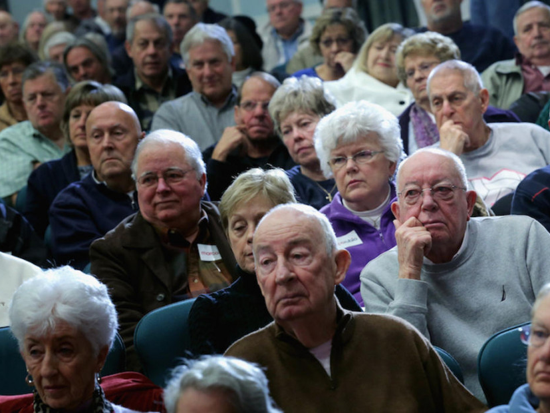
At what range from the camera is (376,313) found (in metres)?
4.23

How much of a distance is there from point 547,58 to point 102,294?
17.9ft

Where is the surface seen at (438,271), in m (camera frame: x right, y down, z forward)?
(0.47, 0.19, 4.88)

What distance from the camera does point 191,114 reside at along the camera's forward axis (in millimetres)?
8895

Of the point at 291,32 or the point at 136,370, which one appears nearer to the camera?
the point at 136,370

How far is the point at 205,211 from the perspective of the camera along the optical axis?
20.1 ft

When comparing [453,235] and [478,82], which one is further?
[478,82]

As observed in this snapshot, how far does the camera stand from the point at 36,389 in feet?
13.1

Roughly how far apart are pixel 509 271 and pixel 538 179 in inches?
53.3

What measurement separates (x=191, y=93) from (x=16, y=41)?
220 centimetres

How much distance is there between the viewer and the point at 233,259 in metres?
5.93

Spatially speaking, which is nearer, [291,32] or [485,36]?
[485,36]

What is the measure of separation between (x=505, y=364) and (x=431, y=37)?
4.34 m

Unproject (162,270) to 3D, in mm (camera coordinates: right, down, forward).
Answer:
(-376, 215, 5699)

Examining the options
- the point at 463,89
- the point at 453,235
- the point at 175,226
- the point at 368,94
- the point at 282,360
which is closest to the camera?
the point at 282,360

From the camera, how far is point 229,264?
591cm

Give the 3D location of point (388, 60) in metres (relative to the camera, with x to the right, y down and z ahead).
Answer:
(0.62, -0.79, 9.28)

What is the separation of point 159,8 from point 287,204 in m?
10.1

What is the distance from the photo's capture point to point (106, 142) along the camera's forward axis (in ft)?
23.2

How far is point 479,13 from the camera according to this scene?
11356mm

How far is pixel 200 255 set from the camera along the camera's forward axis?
19.4ft

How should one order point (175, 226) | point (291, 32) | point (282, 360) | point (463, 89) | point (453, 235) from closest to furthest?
point (282, 360) → point (453, 235) → point (175, 226) → point (463, 89) → point (291, 32)

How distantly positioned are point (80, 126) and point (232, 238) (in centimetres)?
278
